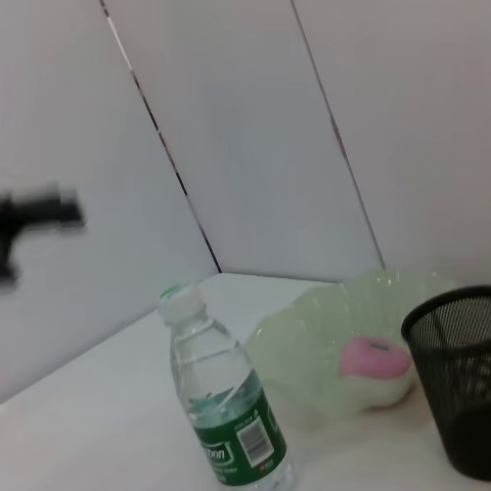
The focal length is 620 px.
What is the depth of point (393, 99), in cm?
61.9
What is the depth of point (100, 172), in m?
0.94
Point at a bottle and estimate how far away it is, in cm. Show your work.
Pixel: (221, 396)
Opposite edges: (184, 410), (257, 375)
Span in pixels = √((257 - 184)² + (410 - 375)²) = 81 px
Physical span ≈ 5.9 cm
Distance = focal length × physical span / span in pixels = 620 × 5.9 / 81 = 45.2 cm
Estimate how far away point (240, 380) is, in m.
0.45
